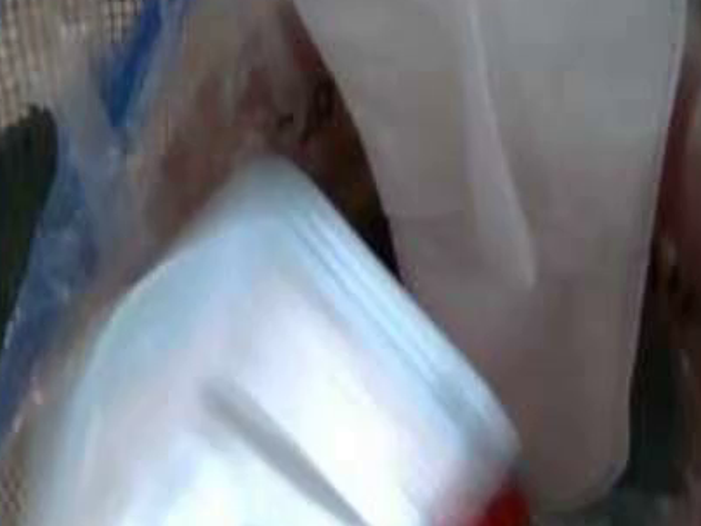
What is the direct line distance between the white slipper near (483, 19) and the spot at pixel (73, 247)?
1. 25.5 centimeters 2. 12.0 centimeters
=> 2
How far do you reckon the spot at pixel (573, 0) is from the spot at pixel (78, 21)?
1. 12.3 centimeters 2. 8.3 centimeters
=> 1
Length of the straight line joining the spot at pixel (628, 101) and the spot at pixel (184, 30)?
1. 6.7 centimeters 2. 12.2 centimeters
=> 2
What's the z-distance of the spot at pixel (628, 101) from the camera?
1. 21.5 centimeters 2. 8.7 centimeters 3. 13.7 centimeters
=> 1
